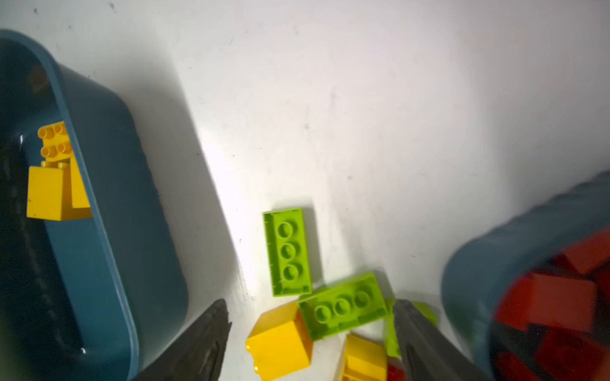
Asked to hand over the left-hand one of the two as seen in the picture, which would you give, the green brick at (392, 348) or the yellow brick at (278, 343)?
A. the green brick
B. the yellow brick
B
If someone said the green brick at (392, 348) is nearer the camera than the lime green lego at (284, 230), would they be wrong or right?
A. wrong
B. right
B
If sunlight bounced off a mirror at the yellow brick at (278, 343) and landed on the green brick at (392, 348), which way in the frame would the reflected light travel, right or left?
A. left
B. right
B
If a flash went off at the camera, which object would its light reach last, the yellow brick at (278, 343) or the green brick at (392, 348)?
A. the green brick
B. the yellow brick
B
